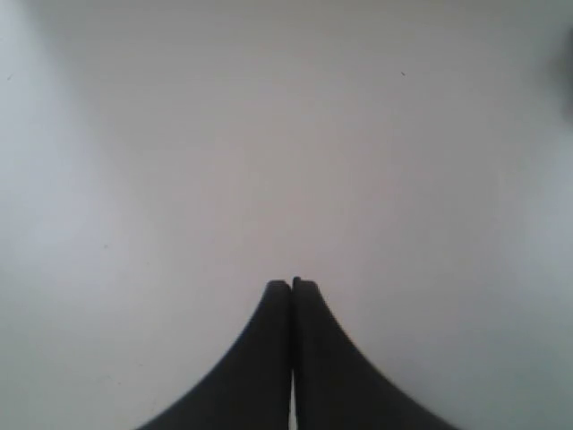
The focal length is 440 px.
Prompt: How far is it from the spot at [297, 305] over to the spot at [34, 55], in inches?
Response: 18.3 inches

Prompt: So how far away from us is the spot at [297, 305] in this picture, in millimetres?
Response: 99 millimetres

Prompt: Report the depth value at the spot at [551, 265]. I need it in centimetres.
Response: 24.9 centimetres

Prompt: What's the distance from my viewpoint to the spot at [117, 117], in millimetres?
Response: 369 millimetres

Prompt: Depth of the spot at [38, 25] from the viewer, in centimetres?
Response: 49.8 centimetres

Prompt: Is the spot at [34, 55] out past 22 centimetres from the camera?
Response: yes

